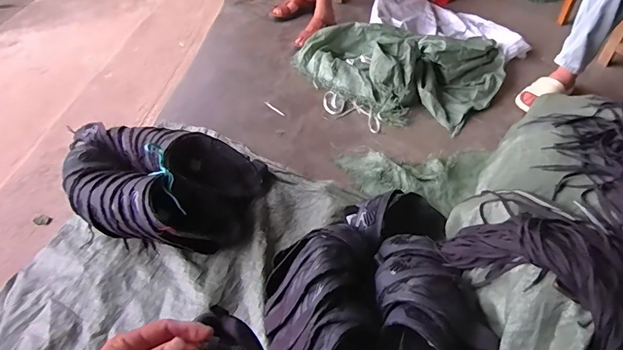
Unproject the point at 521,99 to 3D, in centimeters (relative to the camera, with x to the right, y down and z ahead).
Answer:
(77.7, -27.8, 154.8)

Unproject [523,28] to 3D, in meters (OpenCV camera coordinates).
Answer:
(1.050, -0.727, 2.080)

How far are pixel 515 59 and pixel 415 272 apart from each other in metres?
1.383

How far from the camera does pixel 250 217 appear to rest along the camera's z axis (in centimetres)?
109.5

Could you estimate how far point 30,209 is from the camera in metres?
1.185

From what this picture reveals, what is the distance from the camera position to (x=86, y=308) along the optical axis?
95.1cm

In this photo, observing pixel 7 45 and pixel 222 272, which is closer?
pixel 222 272

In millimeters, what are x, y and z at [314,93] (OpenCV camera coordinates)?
(13, -313, 1607)

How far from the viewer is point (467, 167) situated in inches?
51.34

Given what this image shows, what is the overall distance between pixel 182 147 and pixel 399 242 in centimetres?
57.5

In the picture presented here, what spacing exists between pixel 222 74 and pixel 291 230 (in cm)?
81.3

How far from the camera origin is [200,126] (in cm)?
144.5

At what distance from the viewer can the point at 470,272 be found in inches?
33.50

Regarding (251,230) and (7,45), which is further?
(7,45)

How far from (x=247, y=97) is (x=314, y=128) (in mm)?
305

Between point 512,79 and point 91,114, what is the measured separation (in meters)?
1.615

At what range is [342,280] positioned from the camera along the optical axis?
845mm

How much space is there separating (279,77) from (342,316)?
1106 mm

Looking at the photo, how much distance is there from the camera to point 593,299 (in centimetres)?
62.5

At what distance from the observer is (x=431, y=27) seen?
194.0 cm

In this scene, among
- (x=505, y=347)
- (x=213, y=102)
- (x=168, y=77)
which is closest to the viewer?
(x=505, y=347)

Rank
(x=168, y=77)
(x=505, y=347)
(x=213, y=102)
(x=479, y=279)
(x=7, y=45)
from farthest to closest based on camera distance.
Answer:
(x=7, y=45) > (x=168, y=77) > (x=213, y=102) > (x=479, y=279) > (x=505, y=347)

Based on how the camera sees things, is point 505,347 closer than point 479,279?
Yes
